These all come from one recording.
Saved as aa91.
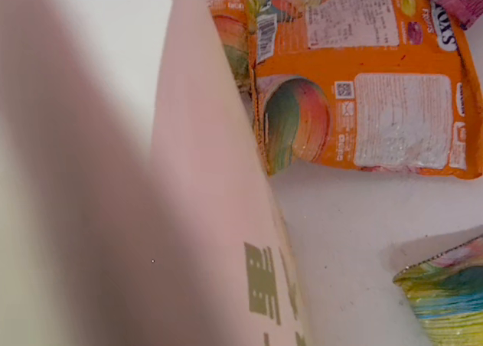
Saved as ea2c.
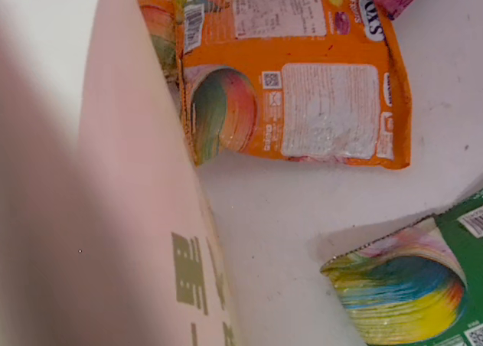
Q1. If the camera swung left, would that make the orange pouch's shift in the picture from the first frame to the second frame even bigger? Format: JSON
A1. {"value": "no"}

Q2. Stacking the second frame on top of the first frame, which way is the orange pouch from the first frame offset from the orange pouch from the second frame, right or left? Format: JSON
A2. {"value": "right"}

